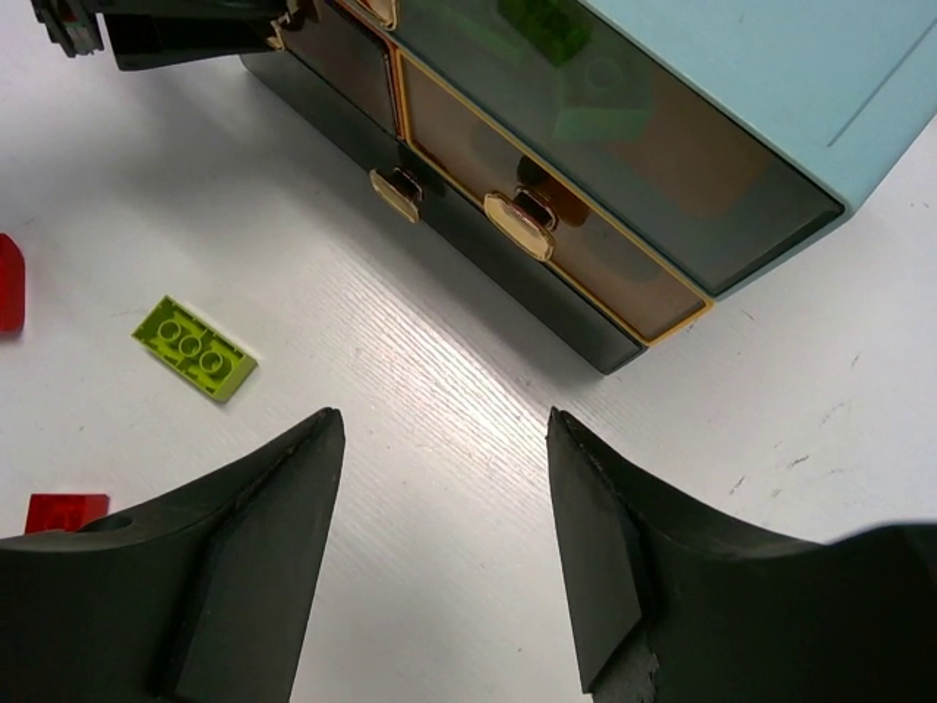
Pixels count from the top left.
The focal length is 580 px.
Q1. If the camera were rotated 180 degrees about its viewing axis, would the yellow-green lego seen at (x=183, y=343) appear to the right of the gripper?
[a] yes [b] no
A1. a

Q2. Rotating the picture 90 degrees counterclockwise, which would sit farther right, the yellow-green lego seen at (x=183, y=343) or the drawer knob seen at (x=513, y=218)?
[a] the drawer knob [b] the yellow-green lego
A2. b

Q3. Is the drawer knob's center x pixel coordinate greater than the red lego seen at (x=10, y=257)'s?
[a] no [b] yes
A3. b

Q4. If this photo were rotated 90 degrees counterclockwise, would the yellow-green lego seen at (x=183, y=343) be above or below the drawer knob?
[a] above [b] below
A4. b

